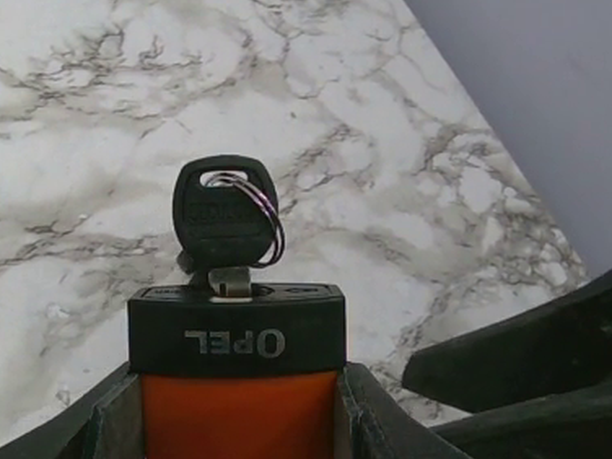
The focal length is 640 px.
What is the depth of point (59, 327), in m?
0.322
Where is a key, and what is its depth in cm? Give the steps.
Location: (223, 204)
Edges: (221, 157), (231, 265)
Size in pixels = sqrt((231 - 221)^2 + (265 - 157)^2) = 108 px
Real size ≈ 2.3 cm
Distance from the camera = focal length * real size / size in pixels = 640 * 2.3 / 108 = 13.6 cm
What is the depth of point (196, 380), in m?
0.132
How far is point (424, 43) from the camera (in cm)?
59.6
